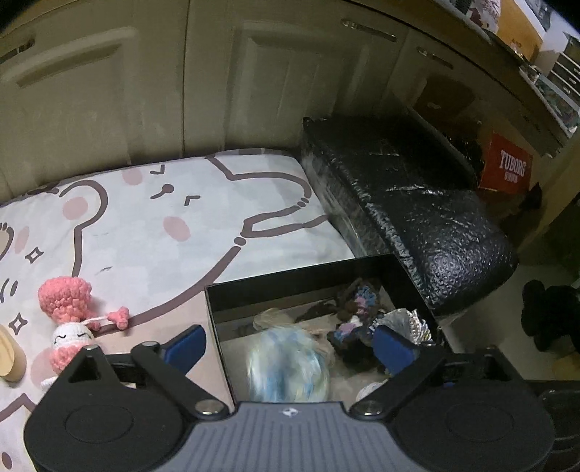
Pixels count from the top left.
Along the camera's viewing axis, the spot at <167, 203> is 13.2 inches out.
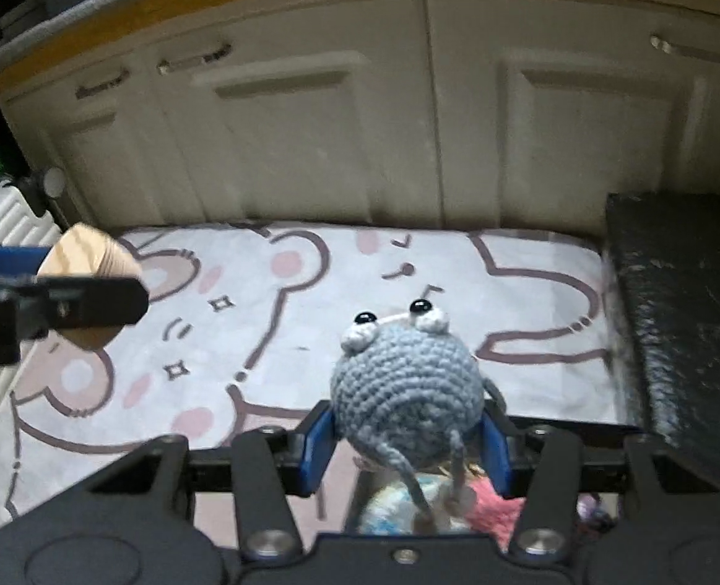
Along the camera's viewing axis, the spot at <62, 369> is 20.1 inches out.
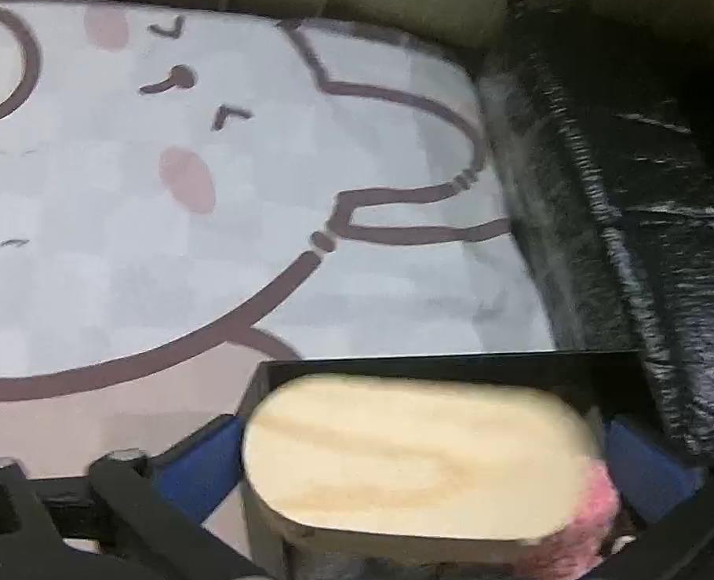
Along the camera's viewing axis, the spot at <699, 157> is 14.0 inches out.
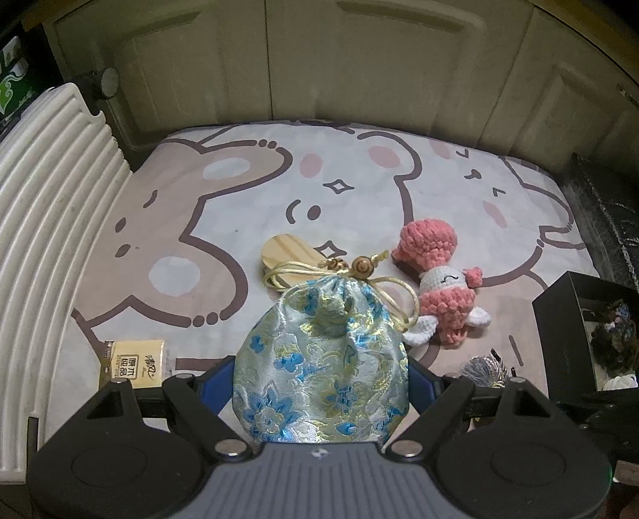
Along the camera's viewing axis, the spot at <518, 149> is 15.9 inches out.
